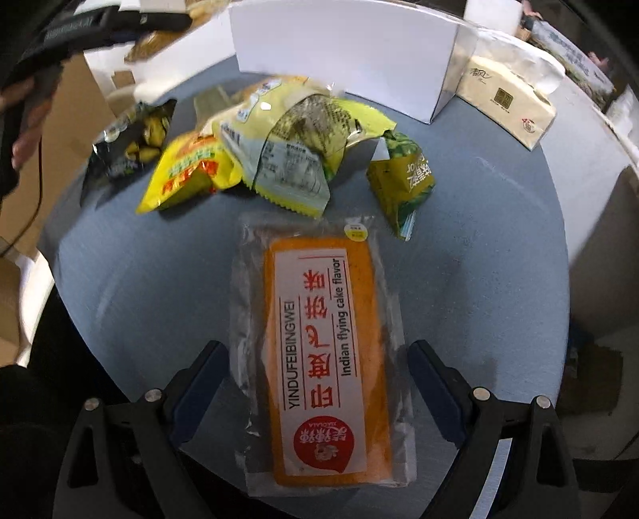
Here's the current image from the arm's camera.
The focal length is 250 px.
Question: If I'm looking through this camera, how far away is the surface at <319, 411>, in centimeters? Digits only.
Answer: 9.9

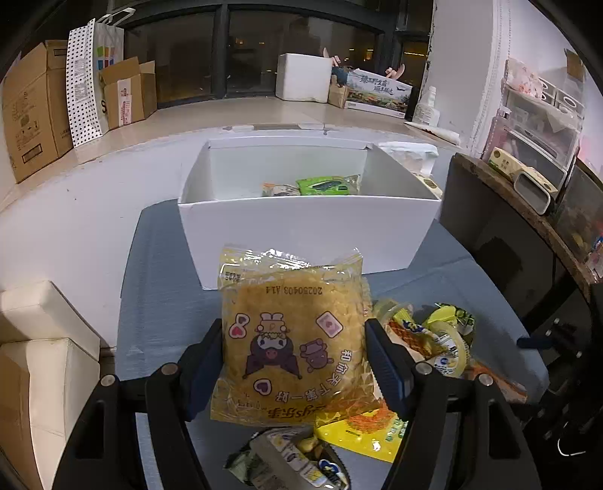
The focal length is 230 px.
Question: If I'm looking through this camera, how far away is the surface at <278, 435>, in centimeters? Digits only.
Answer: 12.3

